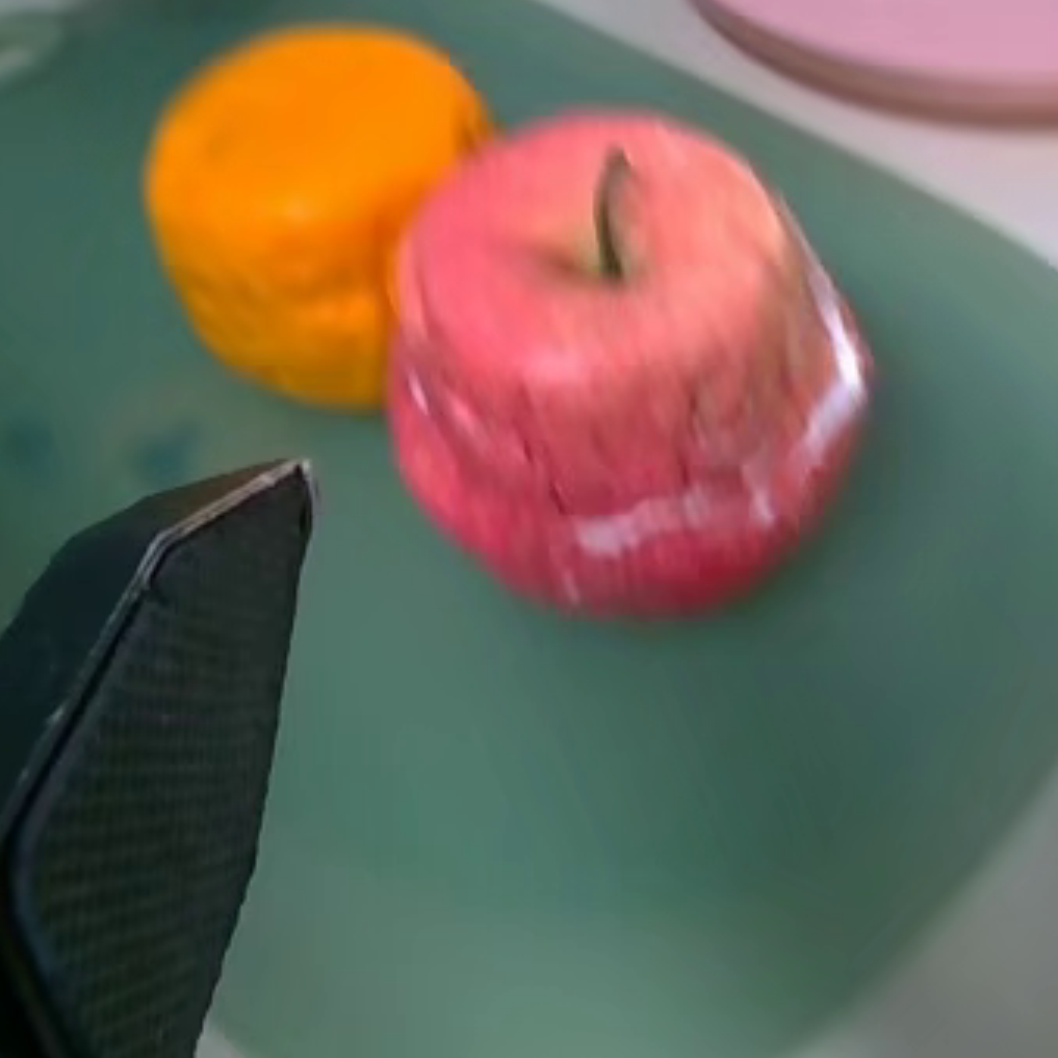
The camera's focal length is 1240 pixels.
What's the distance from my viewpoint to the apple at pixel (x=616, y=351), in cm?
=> Around 17.1 centimeters
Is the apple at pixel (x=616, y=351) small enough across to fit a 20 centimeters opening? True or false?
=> True
